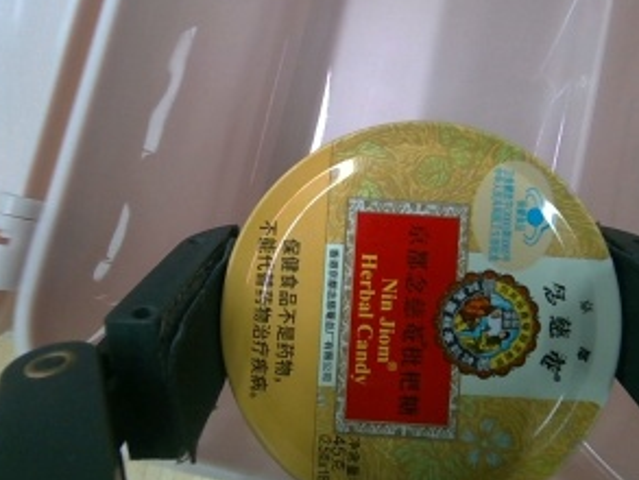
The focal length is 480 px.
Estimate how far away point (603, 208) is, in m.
0.22
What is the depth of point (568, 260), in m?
0.08
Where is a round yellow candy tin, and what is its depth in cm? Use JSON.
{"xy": [422, 306], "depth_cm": 7.6}
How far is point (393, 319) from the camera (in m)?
0.08
